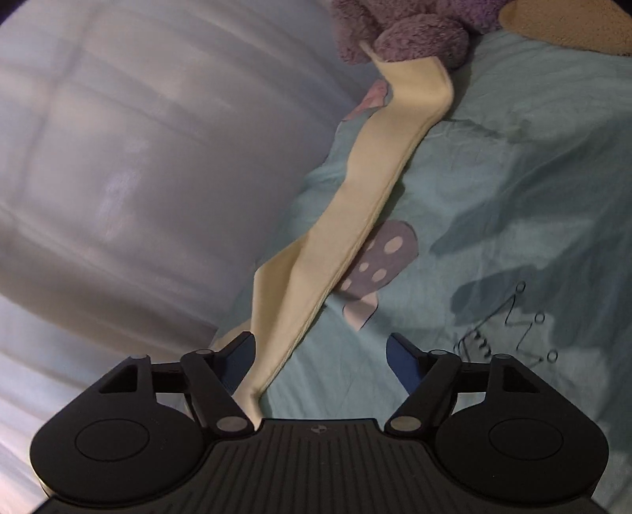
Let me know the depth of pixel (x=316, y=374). Looks like 9.7 inches.
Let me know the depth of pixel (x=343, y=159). Looks like 12.8 inches.
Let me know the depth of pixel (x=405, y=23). Looks like 8.0 inches.
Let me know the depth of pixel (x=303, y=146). Looks like 20.6 inches.
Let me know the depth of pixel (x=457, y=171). Looks like 7.2 inches.
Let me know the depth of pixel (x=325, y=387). Looks like 9.1 inches.
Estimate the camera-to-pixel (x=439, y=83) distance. It's about 8.1 inches away.
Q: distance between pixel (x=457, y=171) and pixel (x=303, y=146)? Looks like 15.6 inches.
